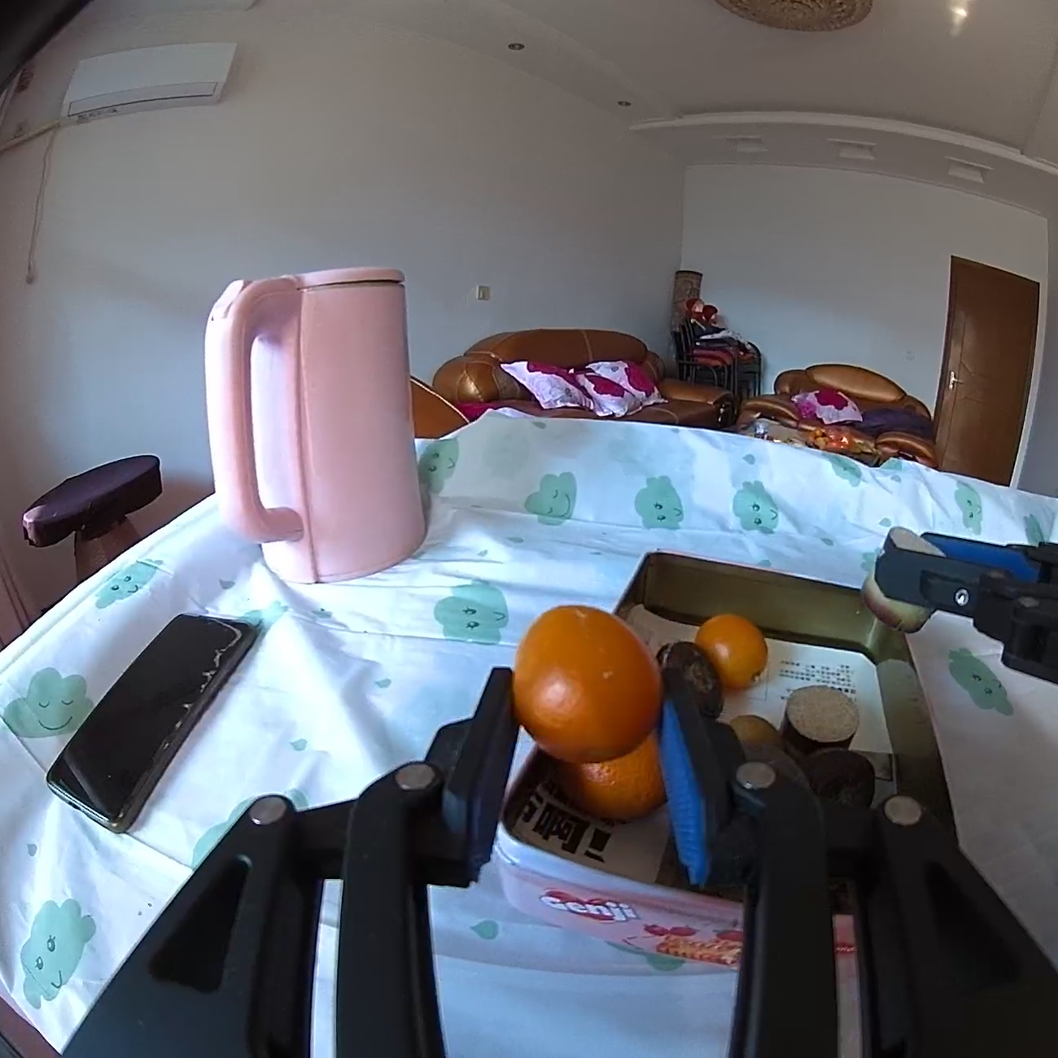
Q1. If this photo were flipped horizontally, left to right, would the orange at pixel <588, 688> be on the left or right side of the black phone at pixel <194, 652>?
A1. left

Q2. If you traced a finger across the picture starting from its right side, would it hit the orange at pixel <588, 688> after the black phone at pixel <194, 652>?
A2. no

